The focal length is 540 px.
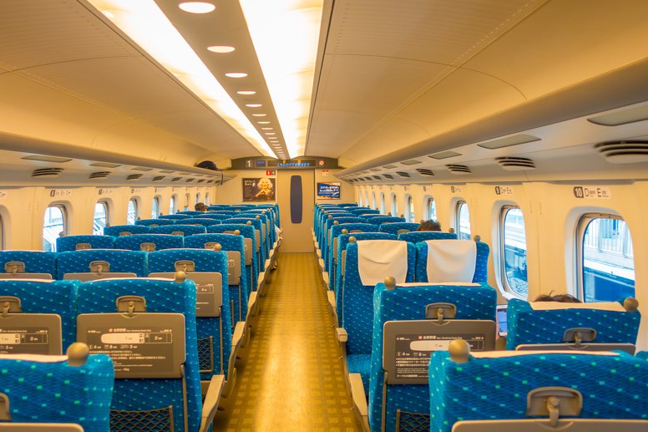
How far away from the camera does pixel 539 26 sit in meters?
3.27

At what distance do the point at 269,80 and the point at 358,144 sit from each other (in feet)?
25.3

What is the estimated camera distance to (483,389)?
161cm

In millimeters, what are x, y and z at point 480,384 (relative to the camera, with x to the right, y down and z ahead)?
(459, 497, 1612)

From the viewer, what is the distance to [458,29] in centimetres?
356

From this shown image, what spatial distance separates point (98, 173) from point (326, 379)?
5419 millimetres

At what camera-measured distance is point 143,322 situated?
295 cm

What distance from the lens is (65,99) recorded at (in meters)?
5.83

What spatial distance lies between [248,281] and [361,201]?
15.5m

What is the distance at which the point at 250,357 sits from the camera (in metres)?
7.45

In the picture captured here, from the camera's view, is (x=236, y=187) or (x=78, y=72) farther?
(x=236, y=187)

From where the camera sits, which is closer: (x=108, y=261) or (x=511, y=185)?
(x=108, y=261)

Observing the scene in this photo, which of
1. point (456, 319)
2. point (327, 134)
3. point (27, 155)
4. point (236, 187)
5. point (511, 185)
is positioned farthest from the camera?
point (236, 187)

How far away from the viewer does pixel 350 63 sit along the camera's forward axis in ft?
16.0

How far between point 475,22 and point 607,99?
3.80 ft

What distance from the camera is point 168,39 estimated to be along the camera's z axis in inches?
183

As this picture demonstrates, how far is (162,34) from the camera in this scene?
452 centimetres

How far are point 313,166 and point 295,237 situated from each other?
3.05m

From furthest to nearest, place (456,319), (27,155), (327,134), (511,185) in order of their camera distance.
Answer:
(327,134) → (511,185) → (27,155) → (456,319)

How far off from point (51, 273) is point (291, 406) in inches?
109

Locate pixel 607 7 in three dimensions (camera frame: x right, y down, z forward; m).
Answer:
(1.42, -1.05, 2.79)

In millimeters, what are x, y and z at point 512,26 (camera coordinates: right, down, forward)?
(1162, -1173, 3402)
